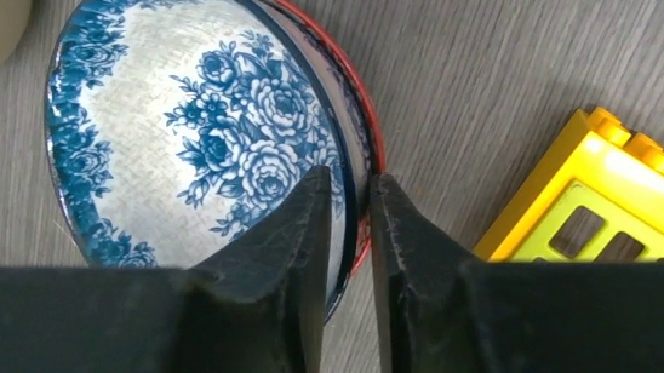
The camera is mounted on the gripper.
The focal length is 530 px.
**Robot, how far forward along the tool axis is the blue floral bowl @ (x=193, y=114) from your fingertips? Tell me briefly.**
Approximately 34 mm.

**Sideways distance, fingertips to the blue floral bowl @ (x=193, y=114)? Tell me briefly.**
Looks like 53 mm left.

